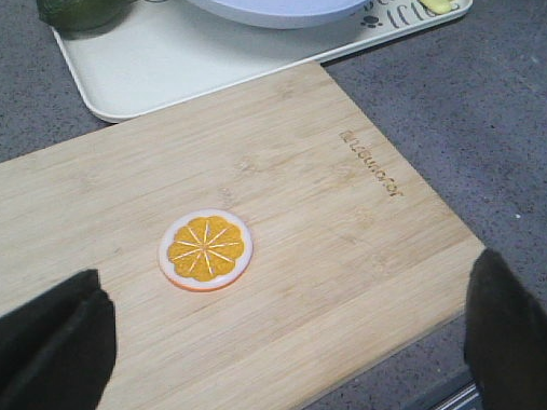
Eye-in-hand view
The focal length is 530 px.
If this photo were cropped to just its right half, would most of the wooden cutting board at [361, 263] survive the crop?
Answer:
yes
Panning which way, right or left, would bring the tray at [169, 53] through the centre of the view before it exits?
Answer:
left
